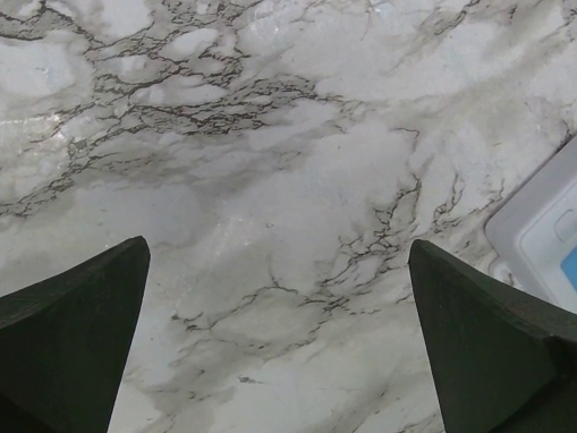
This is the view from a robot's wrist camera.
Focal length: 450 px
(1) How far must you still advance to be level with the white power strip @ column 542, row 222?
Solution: The white power strip @ column 542, row 222: 0.058 m.
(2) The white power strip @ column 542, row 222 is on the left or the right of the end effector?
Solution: The answer is right.
